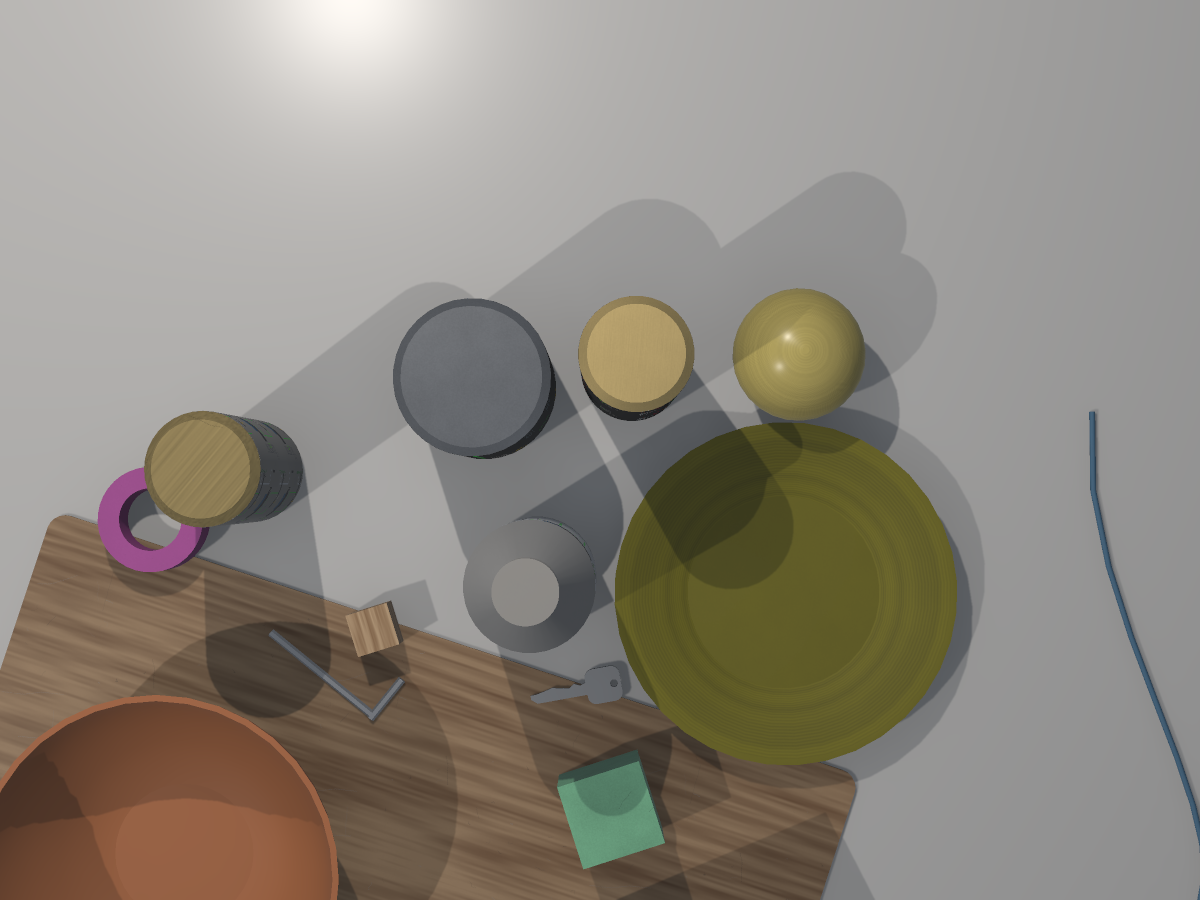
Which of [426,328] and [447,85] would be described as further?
[447,85]

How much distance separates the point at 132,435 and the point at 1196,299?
560 mm

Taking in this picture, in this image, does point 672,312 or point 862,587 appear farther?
point 862,587

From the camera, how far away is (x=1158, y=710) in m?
1.01

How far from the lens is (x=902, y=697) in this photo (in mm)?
996

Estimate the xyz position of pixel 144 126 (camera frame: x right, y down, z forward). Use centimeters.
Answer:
(-23.8, -16.9, 101.9)

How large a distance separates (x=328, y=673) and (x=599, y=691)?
0.14m

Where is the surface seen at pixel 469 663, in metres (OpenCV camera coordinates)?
(-0.068, 0.111, 1.012)

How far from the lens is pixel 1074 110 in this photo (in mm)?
1019

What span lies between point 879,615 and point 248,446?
0.34 meters

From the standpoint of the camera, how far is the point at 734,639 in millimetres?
1008

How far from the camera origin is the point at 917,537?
3.278ft

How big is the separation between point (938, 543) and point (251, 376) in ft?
1.20

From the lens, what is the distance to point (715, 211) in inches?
40.08

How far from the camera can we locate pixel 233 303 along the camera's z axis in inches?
40.05

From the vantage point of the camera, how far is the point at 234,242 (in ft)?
3.34
